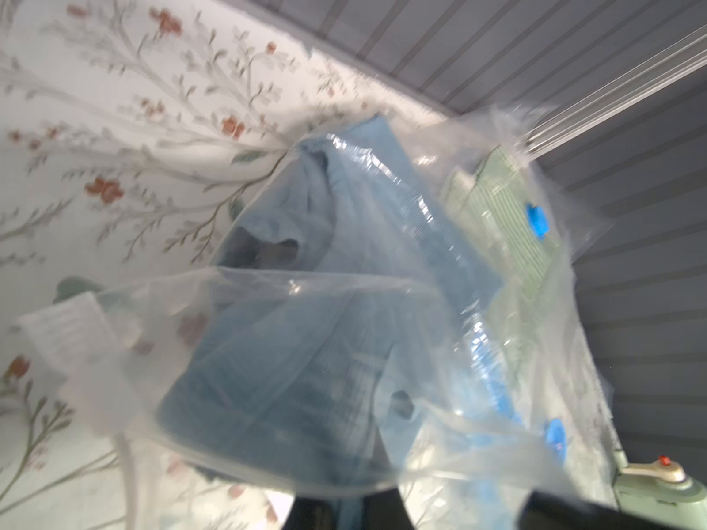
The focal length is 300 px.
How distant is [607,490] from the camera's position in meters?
0.401

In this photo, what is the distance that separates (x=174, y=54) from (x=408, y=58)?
282 mm

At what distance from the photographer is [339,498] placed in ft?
0.217

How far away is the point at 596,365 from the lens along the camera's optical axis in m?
0.538

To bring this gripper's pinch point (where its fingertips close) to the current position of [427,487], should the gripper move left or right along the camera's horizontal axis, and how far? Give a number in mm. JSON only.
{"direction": "right", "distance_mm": 57}

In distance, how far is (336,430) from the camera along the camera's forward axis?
3.44 inches

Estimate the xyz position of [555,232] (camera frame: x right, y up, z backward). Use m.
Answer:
(0.310, 0.046, -0.468)

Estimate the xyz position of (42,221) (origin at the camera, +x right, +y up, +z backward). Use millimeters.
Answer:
(-141, 18, -131)

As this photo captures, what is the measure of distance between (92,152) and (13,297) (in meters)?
0.074

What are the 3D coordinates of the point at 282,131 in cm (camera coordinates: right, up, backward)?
(-5.6, 9.8, -23.1)

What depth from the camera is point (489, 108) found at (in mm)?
476

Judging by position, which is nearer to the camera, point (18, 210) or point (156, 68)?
point (18, 210)

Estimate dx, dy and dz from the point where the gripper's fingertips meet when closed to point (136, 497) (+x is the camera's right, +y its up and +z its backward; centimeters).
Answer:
(-9.1, -4.4, -3.1)

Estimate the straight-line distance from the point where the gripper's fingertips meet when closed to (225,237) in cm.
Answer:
12.7

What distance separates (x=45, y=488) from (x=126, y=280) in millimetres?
81

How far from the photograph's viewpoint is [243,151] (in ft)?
0.672

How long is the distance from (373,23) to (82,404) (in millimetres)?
384

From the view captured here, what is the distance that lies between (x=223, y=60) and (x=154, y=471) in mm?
242

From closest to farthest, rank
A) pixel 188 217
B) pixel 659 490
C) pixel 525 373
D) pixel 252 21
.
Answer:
pixel 188 217 → pixel 252 21 → pixel 525 373 → pixel 659 490

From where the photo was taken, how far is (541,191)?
51.8cm

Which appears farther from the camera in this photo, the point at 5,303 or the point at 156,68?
the point at 156,68

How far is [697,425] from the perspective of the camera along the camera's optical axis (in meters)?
0.446

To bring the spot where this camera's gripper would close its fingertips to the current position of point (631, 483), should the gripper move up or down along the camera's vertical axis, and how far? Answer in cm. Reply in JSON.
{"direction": "down", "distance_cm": 21.9}

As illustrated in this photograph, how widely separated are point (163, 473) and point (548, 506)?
0.152 m

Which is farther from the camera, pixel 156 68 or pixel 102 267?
pixel 156 68

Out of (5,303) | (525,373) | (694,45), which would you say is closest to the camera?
(5,303)

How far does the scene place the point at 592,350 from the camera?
542 millimetres
